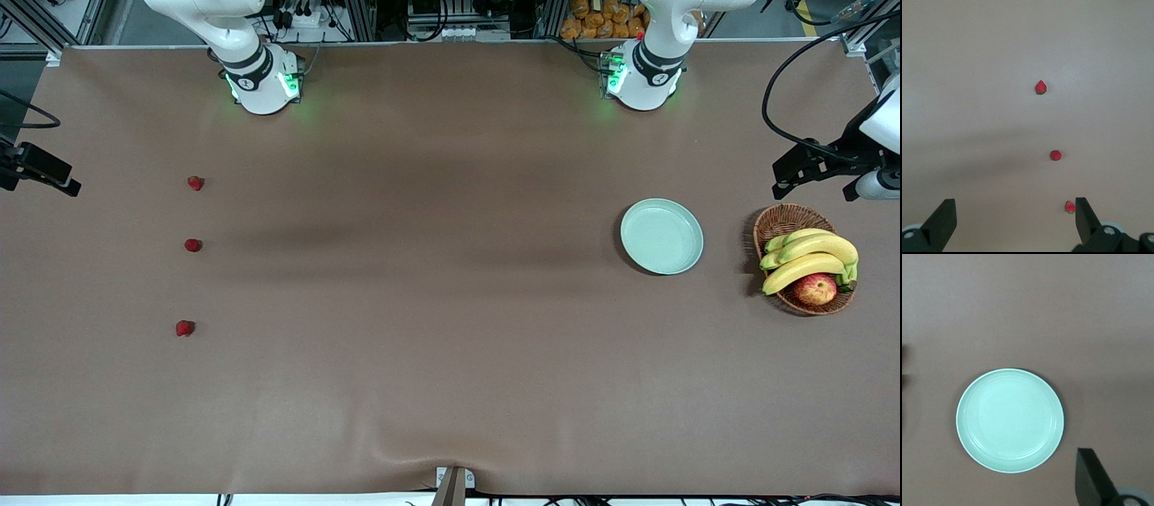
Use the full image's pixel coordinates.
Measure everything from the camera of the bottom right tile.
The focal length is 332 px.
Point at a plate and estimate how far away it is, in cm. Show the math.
Pixel: (1010, 420)
Edges: (956, 420), (1064, 420)
Span in pixels = 1064 - 956 = 108 px
Physical span ≈ 20.1 cm
Distance from the camera = focal length × physical span / span in pixels = 332 × 20.1 / 108 = 61.8 cm
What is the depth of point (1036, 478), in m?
0.64
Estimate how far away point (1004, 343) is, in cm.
62.2
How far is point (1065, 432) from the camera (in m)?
0.63
